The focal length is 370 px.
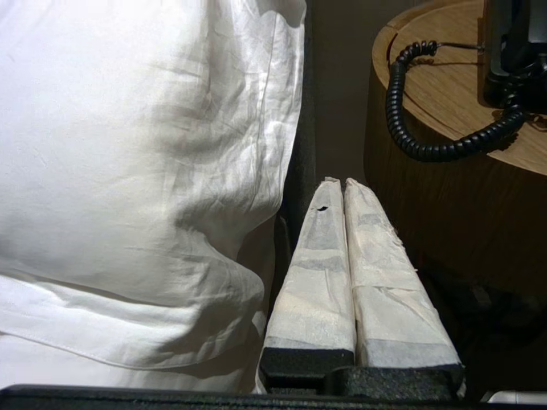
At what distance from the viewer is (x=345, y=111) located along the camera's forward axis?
2.591ft

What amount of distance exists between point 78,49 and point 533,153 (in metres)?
0.351

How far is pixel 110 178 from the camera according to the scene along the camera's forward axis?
0.767ft

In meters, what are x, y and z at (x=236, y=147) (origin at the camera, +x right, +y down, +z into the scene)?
(-0.030, -0.049, 0.319)

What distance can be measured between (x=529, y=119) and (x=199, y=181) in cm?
28.9

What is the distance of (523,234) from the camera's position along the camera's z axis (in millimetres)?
299

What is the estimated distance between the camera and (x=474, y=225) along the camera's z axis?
32.6cm

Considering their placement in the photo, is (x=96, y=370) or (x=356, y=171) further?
(x=356, y=171)

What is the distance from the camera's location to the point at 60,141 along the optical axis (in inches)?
9.42

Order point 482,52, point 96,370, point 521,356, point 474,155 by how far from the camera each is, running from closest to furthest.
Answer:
point 96,370 < point 474,155 < point 482,52 < point 521,356

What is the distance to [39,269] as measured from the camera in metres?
0.242

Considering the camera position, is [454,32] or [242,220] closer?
[242,220]

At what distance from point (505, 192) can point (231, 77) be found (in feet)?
0.834

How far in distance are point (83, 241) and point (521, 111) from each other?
1.114 feet

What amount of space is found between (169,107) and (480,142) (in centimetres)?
23.0

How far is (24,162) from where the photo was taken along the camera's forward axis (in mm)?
237

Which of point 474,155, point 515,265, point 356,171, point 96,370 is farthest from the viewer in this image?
point 356,171

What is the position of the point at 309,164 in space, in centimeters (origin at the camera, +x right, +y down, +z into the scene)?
(7.1, -7.7, 70.0)

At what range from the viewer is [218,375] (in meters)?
0.301

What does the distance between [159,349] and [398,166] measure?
0.273 meters

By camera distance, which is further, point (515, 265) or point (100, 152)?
point (515, 265)

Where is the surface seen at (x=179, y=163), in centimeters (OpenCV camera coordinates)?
(-6.2, -2.8, 26.0)

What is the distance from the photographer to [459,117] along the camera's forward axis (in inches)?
12.64
